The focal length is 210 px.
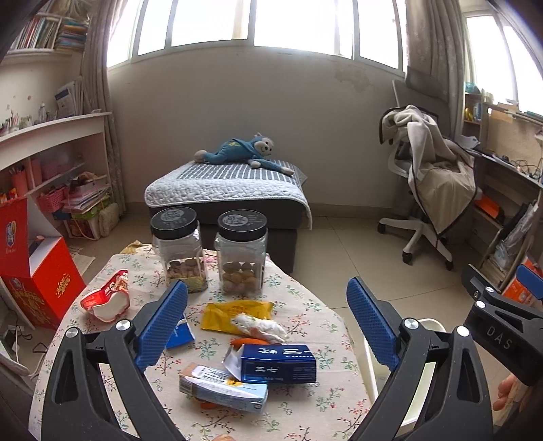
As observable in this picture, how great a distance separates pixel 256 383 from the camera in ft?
0.746

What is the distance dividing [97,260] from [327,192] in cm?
141.0

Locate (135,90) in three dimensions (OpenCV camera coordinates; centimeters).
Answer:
(-81.4, -82.8, 89.8)

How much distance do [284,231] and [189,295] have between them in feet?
1.282

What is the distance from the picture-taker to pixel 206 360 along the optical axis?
28.0 centimetres

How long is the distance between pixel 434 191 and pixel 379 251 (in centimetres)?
46.0

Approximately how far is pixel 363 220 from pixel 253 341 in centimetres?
125.1

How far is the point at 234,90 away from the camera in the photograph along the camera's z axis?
0.980 meters

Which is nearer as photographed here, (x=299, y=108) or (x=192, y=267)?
(x=192, y=267)

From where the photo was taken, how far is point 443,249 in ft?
2.877

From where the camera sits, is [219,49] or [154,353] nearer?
[154,353]

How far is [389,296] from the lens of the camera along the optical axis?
2.413 ft

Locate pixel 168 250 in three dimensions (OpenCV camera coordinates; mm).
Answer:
(-179, 46, 349)

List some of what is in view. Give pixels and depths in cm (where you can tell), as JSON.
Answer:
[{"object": "draped office chair", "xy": [431, 180], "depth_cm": 69.0}, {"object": "dark blue box", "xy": [280, 365], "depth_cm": 23.7}, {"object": "pale blue box", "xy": [224, 390], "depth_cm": 20.1}, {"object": "wadded white tissue", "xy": [260, 327], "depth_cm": 31.5}, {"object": "table", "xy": [305, 417]}, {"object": "yellow wrapper", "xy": [234, 314], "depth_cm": 35.4}]

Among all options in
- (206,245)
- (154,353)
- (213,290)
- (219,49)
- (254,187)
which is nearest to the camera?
(154,353)

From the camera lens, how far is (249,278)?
40.0 centimetres

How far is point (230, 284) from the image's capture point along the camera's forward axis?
1.328 feet

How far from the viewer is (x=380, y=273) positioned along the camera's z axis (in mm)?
864
